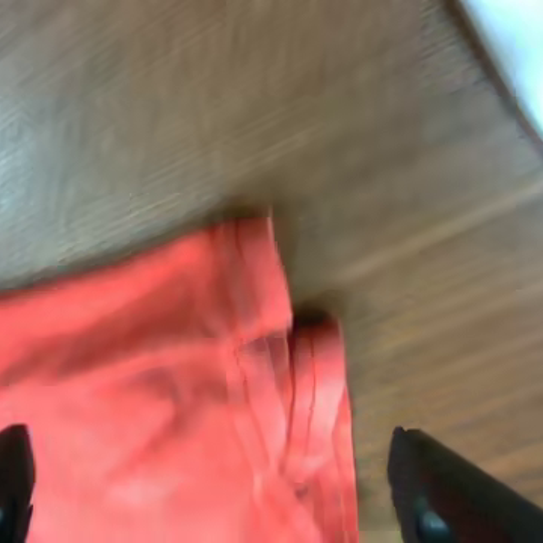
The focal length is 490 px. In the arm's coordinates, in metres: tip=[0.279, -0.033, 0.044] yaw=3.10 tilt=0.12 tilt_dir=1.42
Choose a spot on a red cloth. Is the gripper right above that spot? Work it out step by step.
Red cloth: at (177, 398)
Where the gripper would land: (224, 293)
Offset right in the image ~ -0.016 m
Offset up in the image ~ -0.047 m
Image right, in the arm's axes = (cos(yaw), sin(yaw)) = (cos(3.10), sin(3.10)) = (-0.999, 0.042)
Image up, in the arm's axes = (-sin(yaw), cos(yaw)) = (-0.042, -0.999)
Move = offset right * image right + offset up * image up = -0.016 * (-0.999, 0.042) + (-0.047) * (-0.042, -0.999) = (0.018, 0.046) m
Target = tip + move = (0.279, -0.033) + (0.018, 0.046) = (0.297, 0.013) m
Length of the move = sqrt(0.018**2 + 0.046**2) = 0.049 m
Lined up (within 0.02 m)? 0.049 >= 0.02, so no
